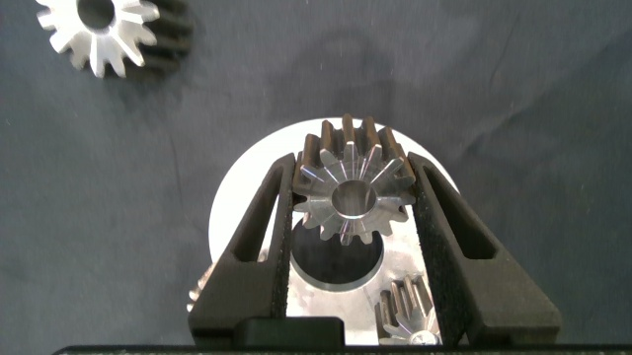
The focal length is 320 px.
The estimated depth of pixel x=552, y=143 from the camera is 15.3 centimeters.
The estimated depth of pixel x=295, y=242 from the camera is 17.7 centimeters.
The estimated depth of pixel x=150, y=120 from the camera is 16.6 centimeters.
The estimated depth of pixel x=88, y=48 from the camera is 12.9 centimeters.
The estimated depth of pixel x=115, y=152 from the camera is 17.3 centimeters.
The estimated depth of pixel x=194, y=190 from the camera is 17.5 centimeters.
